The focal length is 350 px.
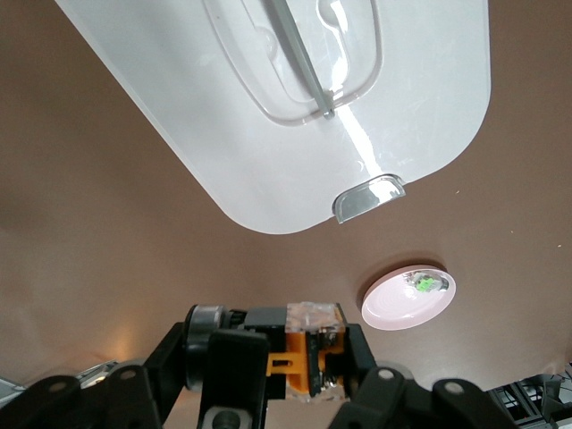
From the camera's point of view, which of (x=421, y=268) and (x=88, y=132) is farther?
(x=421, y=268)

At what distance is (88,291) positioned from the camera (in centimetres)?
54.8

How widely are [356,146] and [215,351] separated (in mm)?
199

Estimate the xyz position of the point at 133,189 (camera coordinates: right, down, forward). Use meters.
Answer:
(-0.199, -0.037, 0.443)

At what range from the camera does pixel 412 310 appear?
696 mm

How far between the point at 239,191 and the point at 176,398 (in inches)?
7.02

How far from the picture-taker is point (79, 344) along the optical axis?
0.630 m

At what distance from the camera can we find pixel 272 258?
55.6cm

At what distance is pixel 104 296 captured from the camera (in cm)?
55.9

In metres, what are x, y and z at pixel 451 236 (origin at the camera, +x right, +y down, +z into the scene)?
(0.276, 0.031, 0.584)

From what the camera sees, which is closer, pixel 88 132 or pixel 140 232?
pixel 88 132

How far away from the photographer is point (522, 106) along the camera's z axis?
17.48 inches

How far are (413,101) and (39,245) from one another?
0.507 m

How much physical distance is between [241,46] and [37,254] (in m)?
0.450

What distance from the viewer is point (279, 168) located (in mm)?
278

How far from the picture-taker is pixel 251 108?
0.800 feet

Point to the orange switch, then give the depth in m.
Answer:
[296, 361], 0.132 m

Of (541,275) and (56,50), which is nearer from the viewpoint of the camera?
(56,50)
